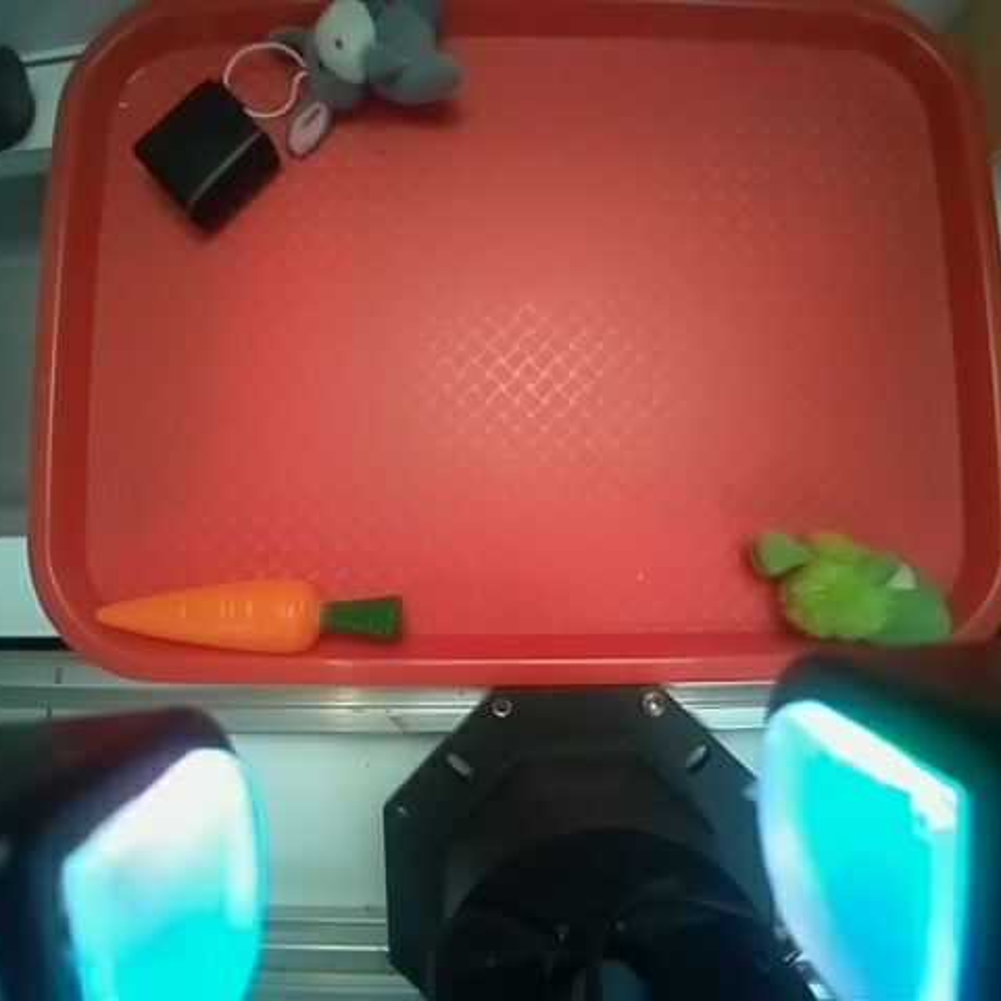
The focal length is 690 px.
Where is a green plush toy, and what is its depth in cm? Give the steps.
Position in the image: (849, 591)
Edges: (778, 582), (942, 595)
Size in pixels = √((942 - 778)² + (595 - 582)²) = 165 px
Actual size ≈ 6.4 cm
Distance from the camera = focal length × actual size / size in pixels = 690 × 6.4 / 165 = 26.8 cm
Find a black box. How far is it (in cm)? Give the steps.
Position in the image: (209, 153)
Edges: (170, 111), (249, 198)
Size in pixels = √((249 - 170)² + (198 - 111)²) = 118 px
Actual size ≈ 4.7 cm
Distance from the camera = focal length × actual size / size in pixels = 690 × 4.7 / 118 = 27.5 cm
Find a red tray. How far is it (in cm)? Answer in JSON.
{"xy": [553, 355], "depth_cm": 29.1}
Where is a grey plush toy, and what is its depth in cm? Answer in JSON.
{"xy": [382, 46], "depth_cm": 26.1}
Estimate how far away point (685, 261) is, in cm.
29.5
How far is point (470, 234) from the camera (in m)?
0.294
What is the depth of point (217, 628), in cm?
26.2
